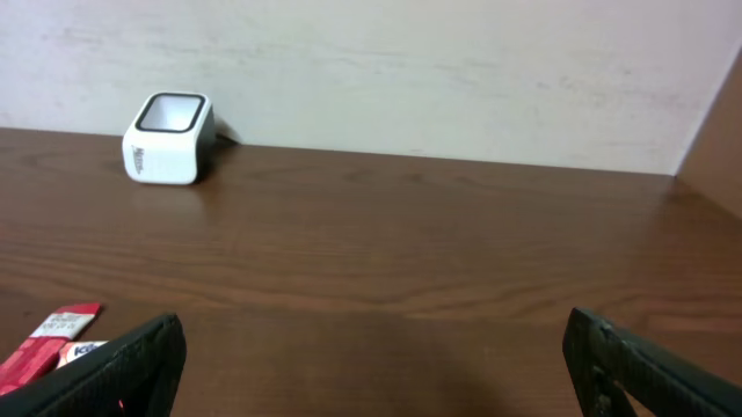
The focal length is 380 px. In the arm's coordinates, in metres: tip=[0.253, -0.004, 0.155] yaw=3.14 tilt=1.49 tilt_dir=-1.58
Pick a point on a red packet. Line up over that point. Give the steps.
Red packet: pixel (31, 360)
Spot straight below the gripper: below the picture
Offset right in the picture: about -0.216 m
Offset up in the picture: about 0.099 m
Picture right, in the arm's axes = (cos(yaw), sin(yaw)) = (cos(3.14), sin(3.14)) = (-1.000, 0.002)
Picture up, in the arm's axes = (-sin(yaw), cos(yaw)) = (-0.002, -1.000)
Move = offset right * picture right + offset up * picture up = -0.216 * (-1.000, 0.002) + 0.099 * (-0.002, -1.000) = (0.216, -0.099) m
New position = tip + move = (0.253, -0.004) + (0.216, -0.099) = (0.469, -0.103) m
Length of the move = sqrt(0.216^2 + (-0.099)^2) = 0.238 m
Lined up already (within 0.02 m)? 0.238 >= 0.02, so no
